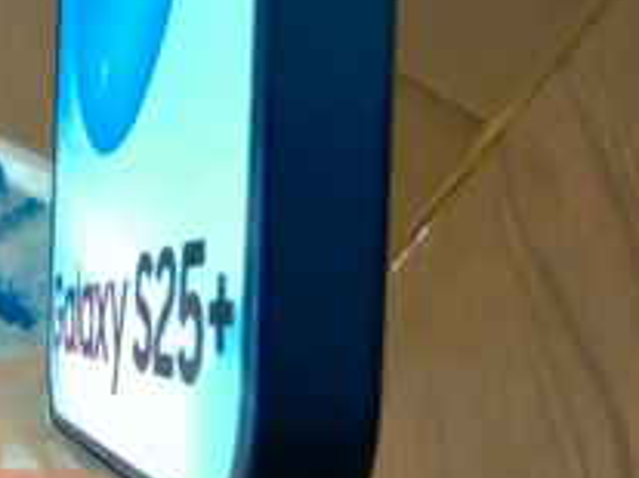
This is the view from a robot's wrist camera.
Where along the depth axis is point 223,359, counting from the camera, in centimeters? Round it. Answer in JSON. Answer: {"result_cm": 6}
Does point 495,168 appear deeper in the image than point 442,467? Answer in JSON. Answer: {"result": true}
Depth estimate for point 174,205, please. Give it in centimeters. Round it. Answer in JSON. Answer: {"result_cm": 7}
Depth to point 171,433, please. Give it in centimeters. Round it. Answer in JSON. Answer: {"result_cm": 7}
Is point 16,235 farther from the camera than point 26,20? Answer in JSON. Answer: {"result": true}
What is the Euclidean distance between point 171,433 and point 495,168, in centimeters? Round it. Answer in JSON. Answer: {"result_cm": 71}
